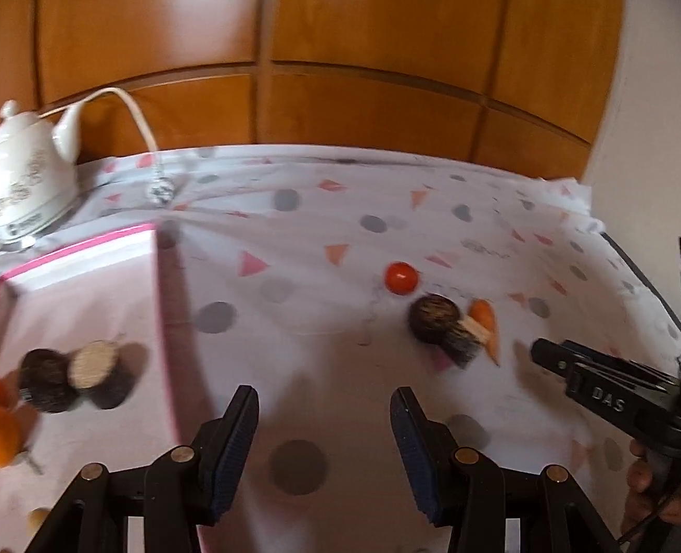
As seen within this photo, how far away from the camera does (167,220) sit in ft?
0.90

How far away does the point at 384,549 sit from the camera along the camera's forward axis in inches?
4.42

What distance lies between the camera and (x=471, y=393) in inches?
7.73

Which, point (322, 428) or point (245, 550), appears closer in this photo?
point (245, 550)

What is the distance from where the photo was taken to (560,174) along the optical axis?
60.2cm

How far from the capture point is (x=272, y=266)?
26.6 cm

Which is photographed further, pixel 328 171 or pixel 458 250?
pixel 328 171

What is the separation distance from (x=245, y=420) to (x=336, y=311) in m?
0.15

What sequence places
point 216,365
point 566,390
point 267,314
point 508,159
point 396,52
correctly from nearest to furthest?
point 566,390 → point 216,365 → point 267,314 → point 396,52 → point 508,159

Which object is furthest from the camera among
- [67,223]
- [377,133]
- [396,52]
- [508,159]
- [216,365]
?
[508,159]

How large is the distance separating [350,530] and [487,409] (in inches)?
4.76

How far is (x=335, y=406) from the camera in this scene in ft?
0.58

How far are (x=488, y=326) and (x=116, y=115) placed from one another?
21.90 inches

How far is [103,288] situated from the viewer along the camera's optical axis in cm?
21.7

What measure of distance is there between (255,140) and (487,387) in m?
0.46

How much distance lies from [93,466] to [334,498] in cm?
11.8

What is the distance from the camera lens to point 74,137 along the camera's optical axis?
0.28m

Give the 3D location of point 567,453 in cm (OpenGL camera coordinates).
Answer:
(16.4, -11.9, -15.7)

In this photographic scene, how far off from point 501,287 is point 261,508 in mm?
291

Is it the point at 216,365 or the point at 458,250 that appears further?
the point at 458,250

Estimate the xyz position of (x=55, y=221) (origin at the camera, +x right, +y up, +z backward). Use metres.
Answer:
(-0.369, 0.085, -0.290)

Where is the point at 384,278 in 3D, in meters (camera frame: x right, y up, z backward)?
(0.038, -0.002, -0.280)

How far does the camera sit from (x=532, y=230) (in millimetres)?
432
